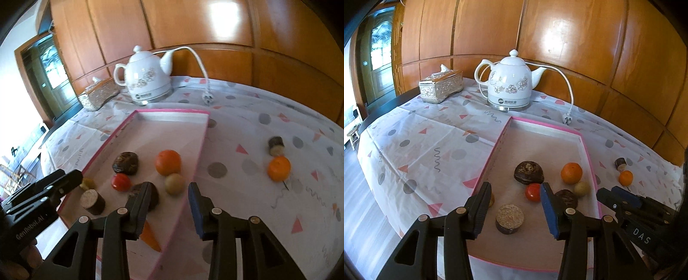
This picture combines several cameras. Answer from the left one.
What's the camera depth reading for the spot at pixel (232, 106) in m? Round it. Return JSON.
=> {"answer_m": 0.30}
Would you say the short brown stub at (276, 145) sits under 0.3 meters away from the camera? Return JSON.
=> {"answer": true}
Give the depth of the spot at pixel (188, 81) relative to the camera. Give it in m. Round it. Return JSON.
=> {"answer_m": 0.41}
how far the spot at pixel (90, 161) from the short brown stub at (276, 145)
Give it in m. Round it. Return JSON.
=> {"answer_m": 0.34}
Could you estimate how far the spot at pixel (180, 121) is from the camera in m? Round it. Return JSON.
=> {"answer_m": 0.29}
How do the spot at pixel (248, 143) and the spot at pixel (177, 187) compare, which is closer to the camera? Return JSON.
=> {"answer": "spot at pixel (177, 187)"}
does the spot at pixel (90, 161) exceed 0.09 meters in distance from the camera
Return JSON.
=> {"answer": true}
